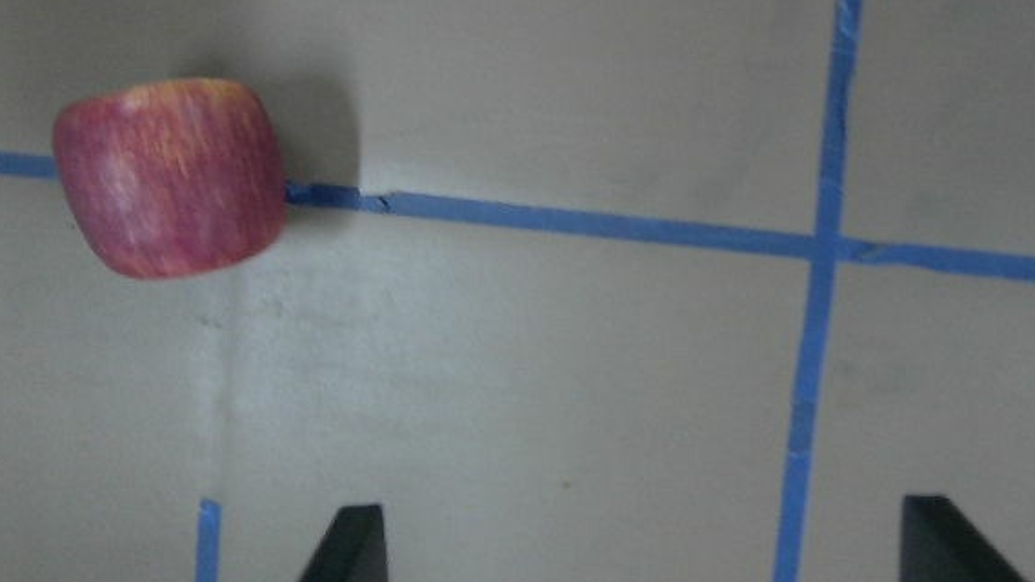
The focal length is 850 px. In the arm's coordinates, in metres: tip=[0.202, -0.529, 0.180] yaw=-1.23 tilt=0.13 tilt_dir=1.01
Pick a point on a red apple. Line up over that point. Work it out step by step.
Red apple: pixel (168, 164)
Where the gripper would land: (643, 351)
Gap right in the image ~ -0.158 m
Gap up in the image ~ 0.076 m
Image right, in the arm's axes = (cos(yaw), sin(yaw)) = (cos(-1.23), sin(-1.23)) = (0.334, -0.942)
Image up, in the arm's axes = (-sin(yaw), cos(yaw)) = (0.942, 0.334)
Move = gap right * image right + gap up * image up = -0.158 * (0.334, -0.942) + 0.076 * (0.942, 0.334) = (0.019, 0.174) m
New position = tip + move = (0.202, -0.529) + (0.019, 0.174) = (0.221, -0.355) m
Length of the move = sqrt(0.019**2 + 0.174**2) = 0.175 m
Already lined up (within 0.02 m)? 0.175 >= 0.02, so no
